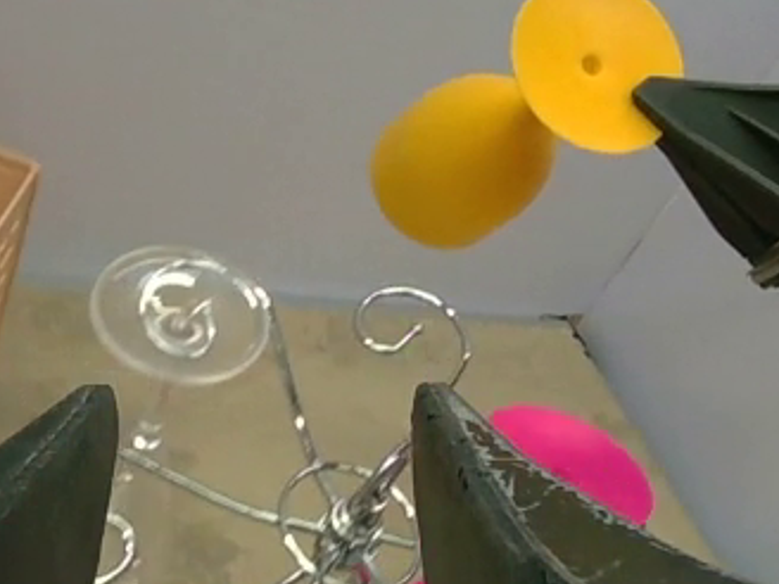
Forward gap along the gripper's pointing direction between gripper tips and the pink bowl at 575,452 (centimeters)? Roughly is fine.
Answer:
12
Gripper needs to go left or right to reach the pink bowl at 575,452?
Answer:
right
